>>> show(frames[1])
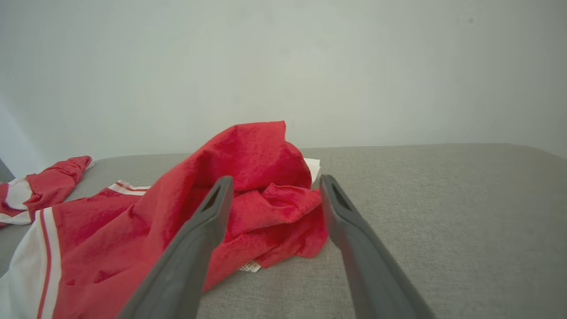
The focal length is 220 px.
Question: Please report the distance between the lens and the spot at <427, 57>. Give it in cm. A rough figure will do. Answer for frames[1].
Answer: 45

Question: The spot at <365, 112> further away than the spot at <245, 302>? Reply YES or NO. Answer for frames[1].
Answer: YES

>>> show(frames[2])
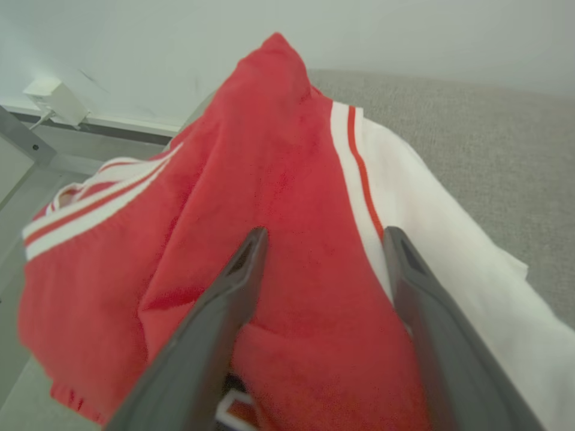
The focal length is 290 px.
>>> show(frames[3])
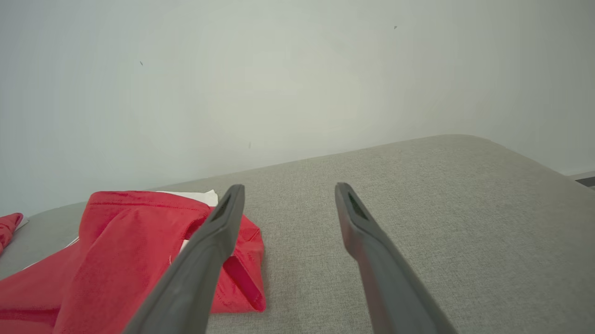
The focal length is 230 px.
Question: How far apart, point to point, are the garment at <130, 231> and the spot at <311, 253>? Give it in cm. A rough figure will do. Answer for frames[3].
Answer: 18

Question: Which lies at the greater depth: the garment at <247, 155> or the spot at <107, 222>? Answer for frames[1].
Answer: spot at <107, 222>

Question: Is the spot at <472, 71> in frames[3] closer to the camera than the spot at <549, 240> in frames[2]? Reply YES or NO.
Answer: NO

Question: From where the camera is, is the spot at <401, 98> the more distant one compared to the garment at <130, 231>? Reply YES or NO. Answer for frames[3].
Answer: YES

